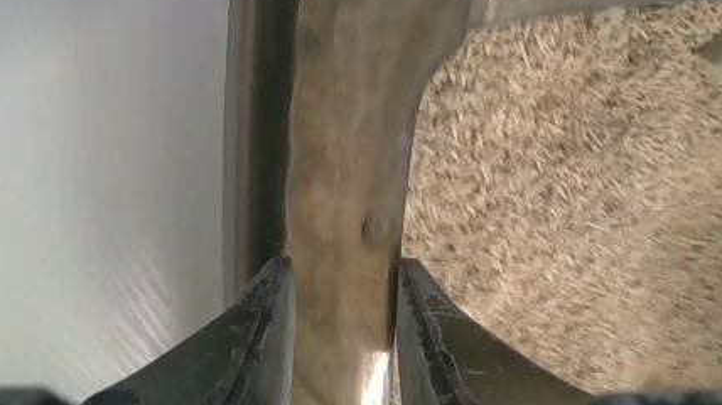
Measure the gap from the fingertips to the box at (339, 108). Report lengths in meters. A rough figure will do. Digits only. 0.04
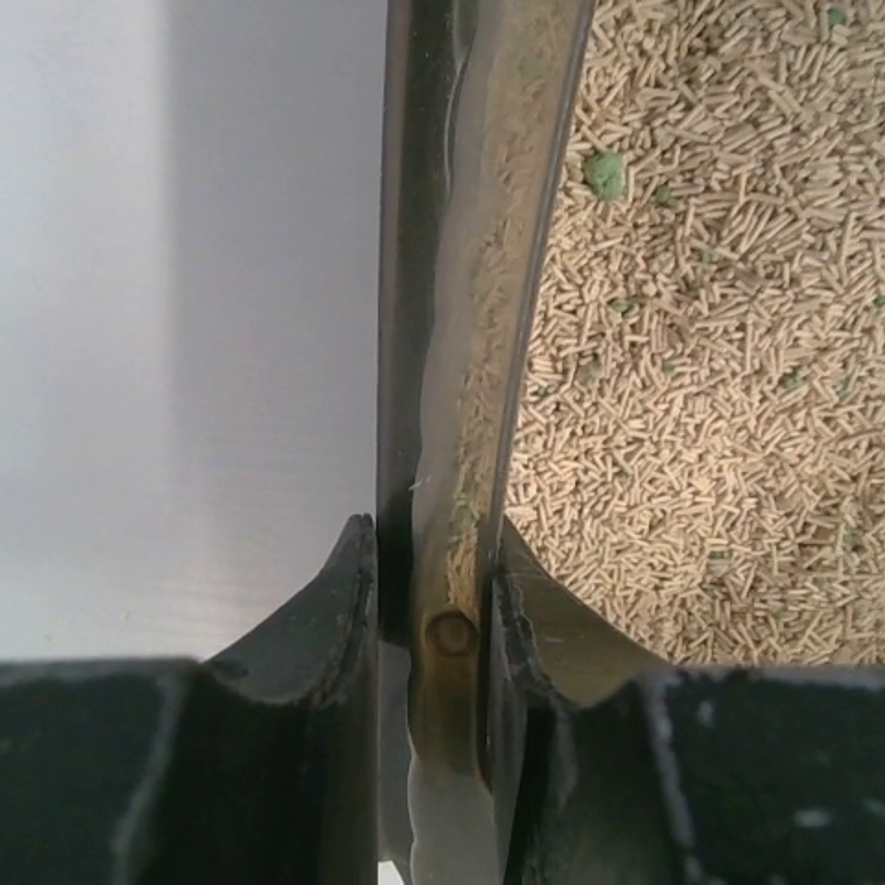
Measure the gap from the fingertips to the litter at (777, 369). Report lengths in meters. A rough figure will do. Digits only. 0.09
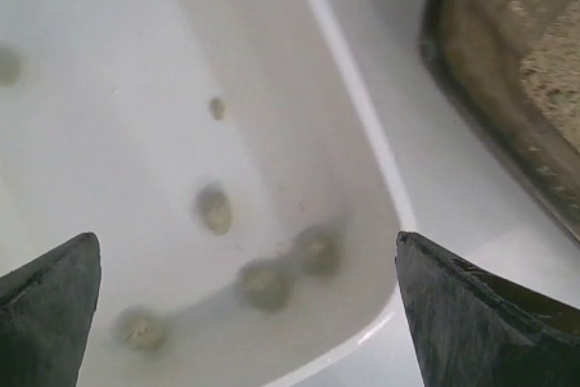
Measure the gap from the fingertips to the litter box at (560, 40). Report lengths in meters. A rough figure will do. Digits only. 0.31
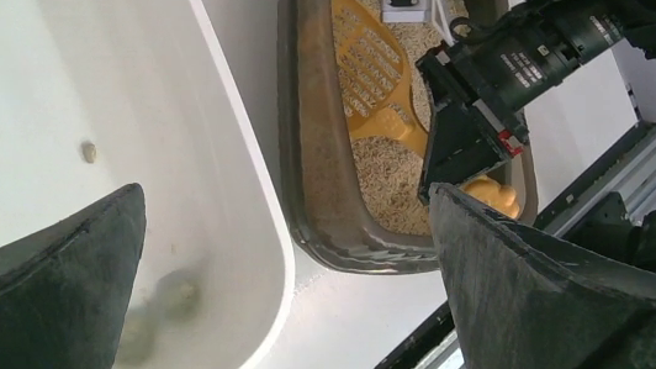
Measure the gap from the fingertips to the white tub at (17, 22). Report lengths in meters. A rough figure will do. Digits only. 0.31
